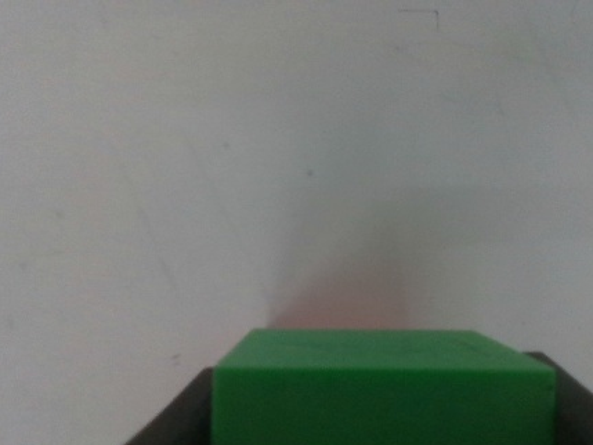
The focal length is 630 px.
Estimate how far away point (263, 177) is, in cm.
21.1
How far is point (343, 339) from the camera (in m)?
0.187
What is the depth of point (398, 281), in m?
0.218
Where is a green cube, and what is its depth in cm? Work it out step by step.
Position in the image: (360, 413)
Edge pixels: (213, 413), (553, 413)
Apparent span = 553 - 213 = 340 px
Actual span: about 5.4 cm
Distance from the camera = focal length * actual span / apparent span = 630 * 5.4 / 340 = 10.0 cm
